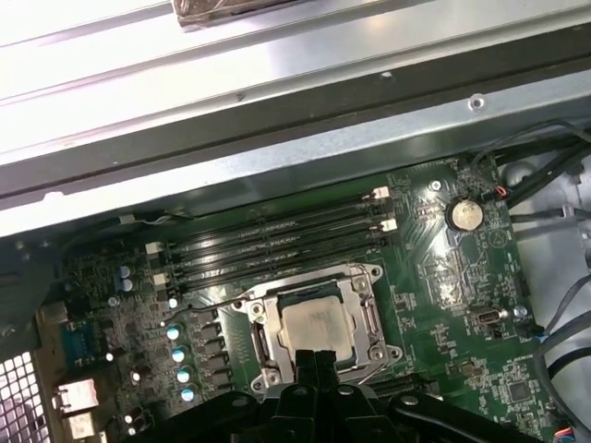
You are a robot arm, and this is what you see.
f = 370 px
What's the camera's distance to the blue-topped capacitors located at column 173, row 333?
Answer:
Roughly 9.3 inches
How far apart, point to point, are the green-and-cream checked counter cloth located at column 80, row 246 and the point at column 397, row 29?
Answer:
Not found
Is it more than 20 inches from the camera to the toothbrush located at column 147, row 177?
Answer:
No toothbrush in view
